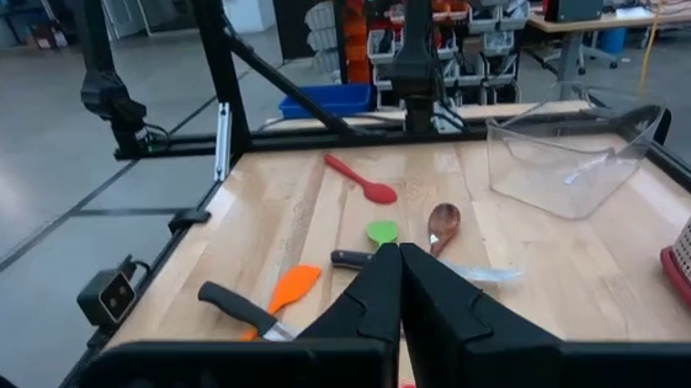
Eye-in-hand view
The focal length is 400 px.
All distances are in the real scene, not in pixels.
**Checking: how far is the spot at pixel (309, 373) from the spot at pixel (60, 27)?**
7.37m.

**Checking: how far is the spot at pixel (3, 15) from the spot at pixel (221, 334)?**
7.48m.

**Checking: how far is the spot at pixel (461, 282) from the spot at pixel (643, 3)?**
2.91m.

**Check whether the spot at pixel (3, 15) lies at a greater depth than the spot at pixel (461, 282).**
Yep.

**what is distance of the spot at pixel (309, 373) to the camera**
0.04m.

